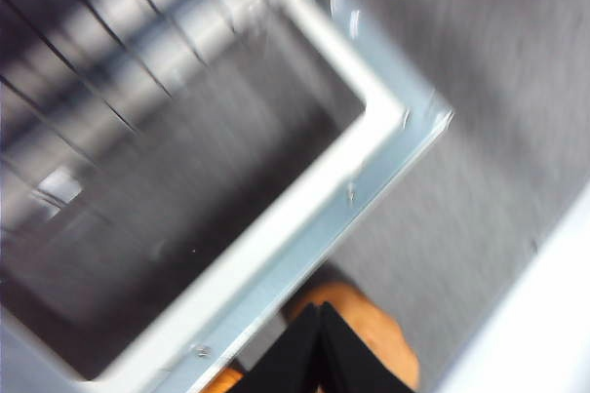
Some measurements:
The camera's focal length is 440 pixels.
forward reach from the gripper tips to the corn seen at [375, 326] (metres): 0.131
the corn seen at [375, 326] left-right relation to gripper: right
